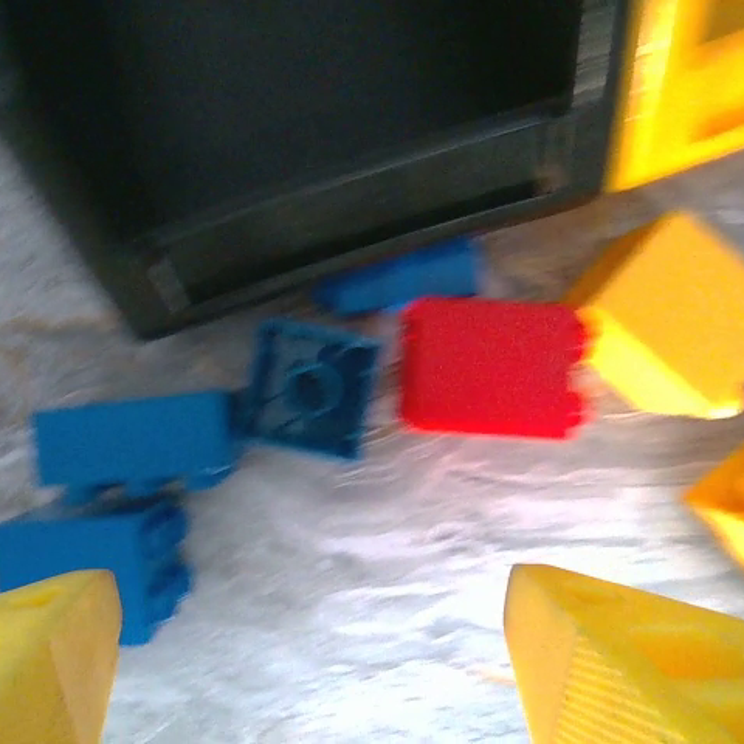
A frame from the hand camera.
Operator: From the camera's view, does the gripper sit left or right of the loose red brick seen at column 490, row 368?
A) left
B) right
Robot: A
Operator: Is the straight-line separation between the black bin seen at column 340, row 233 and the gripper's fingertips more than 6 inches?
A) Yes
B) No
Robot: B
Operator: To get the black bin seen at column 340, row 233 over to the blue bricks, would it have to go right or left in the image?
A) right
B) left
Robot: B
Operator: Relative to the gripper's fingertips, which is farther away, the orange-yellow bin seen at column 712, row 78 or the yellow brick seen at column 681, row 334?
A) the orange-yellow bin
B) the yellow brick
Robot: A
